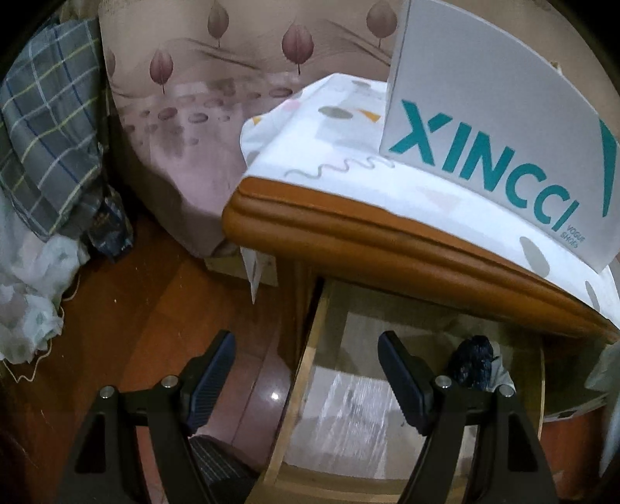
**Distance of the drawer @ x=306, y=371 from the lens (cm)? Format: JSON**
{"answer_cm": 20.9}

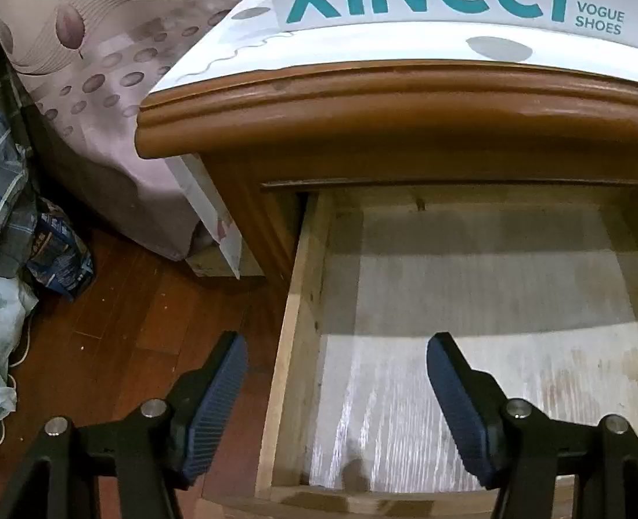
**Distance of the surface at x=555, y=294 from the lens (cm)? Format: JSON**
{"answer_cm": 27.8}

